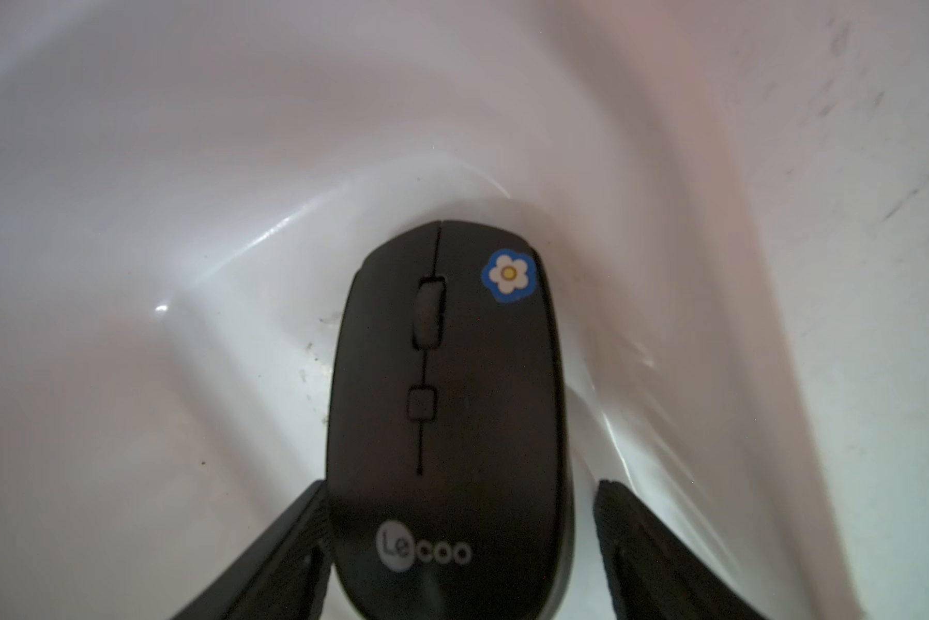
> Is the black mouse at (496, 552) positioned less than 0.5 in from the arm's fingertips? Write 1 for yes and 0 for no.
0
